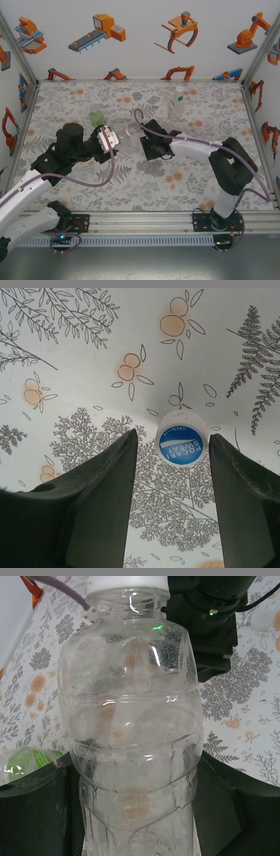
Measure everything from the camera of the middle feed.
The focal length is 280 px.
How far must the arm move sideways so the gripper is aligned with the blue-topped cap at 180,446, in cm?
0.4 cm right
